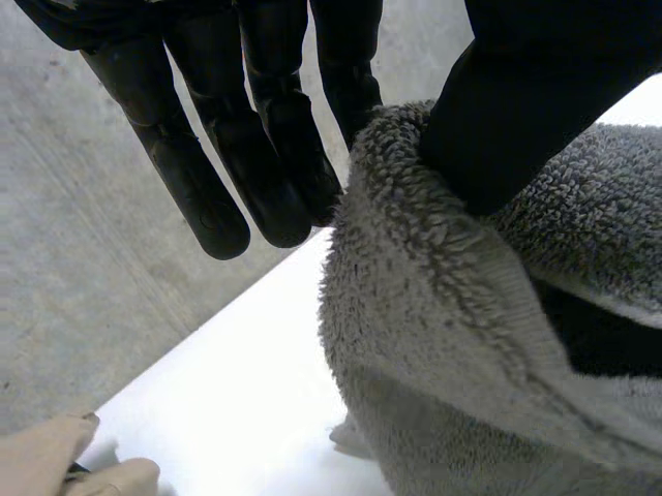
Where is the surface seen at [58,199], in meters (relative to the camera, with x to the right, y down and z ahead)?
(-0.374, -0.071, 0.551)

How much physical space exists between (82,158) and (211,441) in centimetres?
44.5

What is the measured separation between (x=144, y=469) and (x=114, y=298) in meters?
0.366

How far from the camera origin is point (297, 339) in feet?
1.404

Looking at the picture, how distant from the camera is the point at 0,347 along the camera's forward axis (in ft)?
1.679

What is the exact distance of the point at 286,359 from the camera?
403mm

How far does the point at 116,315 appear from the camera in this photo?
58.7cm

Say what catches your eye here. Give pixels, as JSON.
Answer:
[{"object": "towel", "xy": [445, 321]}, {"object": "tan garment", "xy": [62, 466]}]

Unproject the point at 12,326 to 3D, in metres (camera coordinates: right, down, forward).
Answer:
(-0.412, 0.096, 0.519)

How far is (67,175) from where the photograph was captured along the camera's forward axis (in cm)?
55.7

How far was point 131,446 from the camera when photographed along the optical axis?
413 mm

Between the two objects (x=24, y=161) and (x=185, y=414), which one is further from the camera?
(x=24, y=161)

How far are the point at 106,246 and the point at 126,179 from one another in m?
0.104

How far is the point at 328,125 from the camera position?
80.8cm

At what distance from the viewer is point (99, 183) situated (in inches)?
22.81

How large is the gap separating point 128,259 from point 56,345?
0.480ft

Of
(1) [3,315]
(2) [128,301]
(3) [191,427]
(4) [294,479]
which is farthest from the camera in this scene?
(2) [128,301]

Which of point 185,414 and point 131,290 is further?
point 131,290
